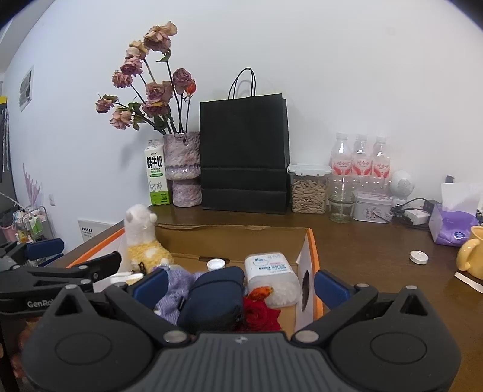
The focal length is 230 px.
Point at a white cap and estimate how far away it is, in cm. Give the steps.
Position in the image: (217, 261)
Edge pixels: (207, 266), (225, 261)
Span in the image = √((225 − 207)² + (266 − 261)²) = 19 px
Actual span ≈ 3.1 cm
Distance = focal length × actual span / span in the image = 230 × 3.1 / 19 = 37.5 cm
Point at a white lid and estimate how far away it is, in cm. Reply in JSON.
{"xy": [317, 170], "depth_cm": 55.0}
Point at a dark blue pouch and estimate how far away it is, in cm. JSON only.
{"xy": [213, 305], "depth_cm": 20.8}
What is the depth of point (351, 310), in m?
0.067
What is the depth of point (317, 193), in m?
0.578
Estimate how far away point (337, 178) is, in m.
0.562
